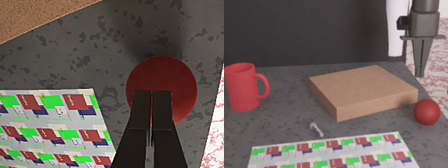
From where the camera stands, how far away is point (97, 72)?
0.23 meters

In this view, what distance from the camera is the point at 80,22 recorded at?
0.20m

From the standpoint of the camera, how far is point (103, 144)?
0.32 m

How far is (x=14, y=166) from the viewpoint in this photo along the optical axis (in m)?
0.41
